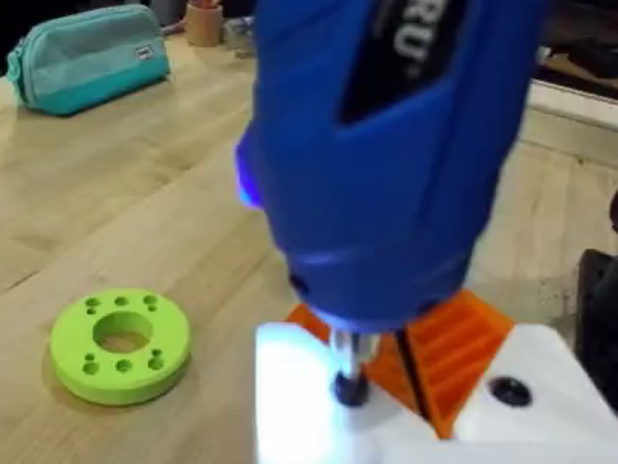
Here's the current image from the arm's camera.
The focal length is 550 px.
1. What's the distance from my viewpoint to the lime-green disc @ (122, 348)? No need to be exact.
14 inches
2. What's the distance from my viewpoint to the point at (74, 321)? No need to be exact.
13 inches
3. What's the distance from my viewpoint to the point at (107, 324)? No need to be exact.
14 inches
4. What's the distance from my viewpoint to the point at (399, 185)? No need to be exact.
3 inches
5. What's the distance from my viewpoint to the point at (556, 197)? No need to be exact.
25 inches
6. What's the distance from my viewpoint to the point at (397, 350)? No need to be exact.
5 inches
